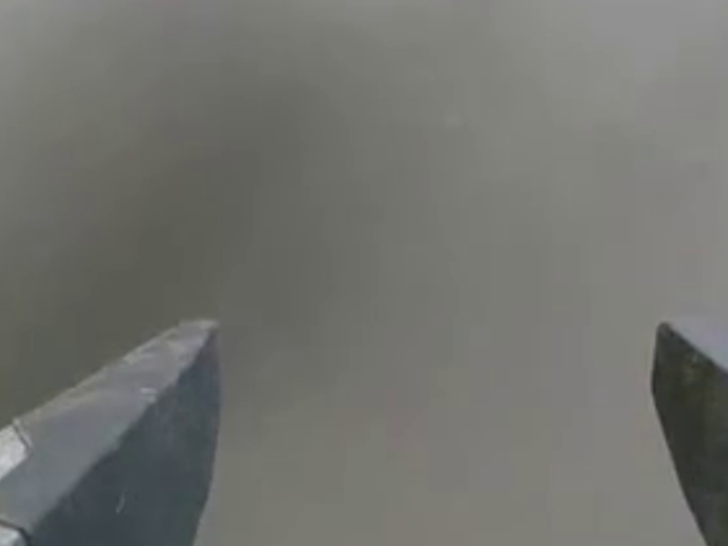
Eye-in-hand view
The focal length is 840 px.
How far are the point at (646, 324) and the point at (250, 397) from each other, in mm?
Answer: 107 mm
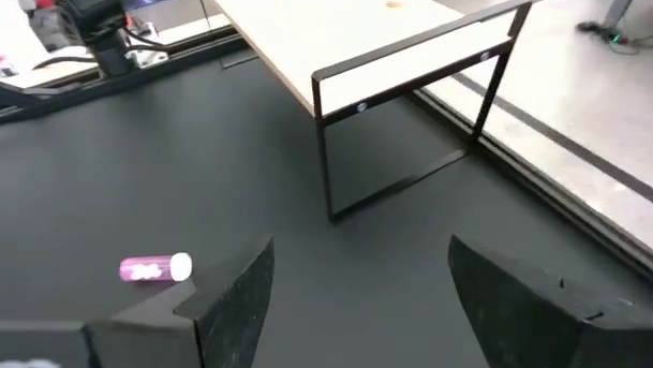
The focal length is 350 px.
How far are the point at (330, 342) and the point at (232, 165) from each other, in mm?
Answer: 254 mm
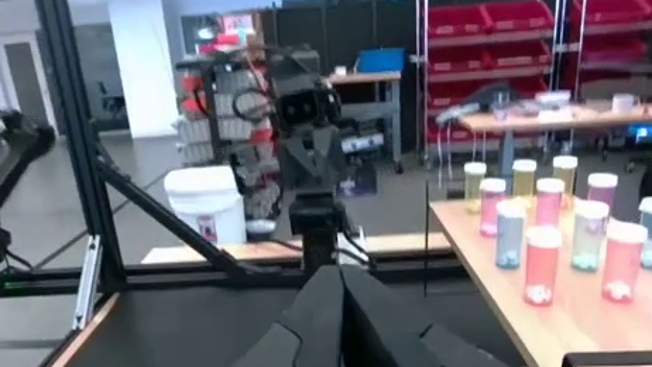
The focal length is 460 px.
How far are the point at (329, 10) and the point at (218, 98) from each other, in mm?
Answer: 2145 mm
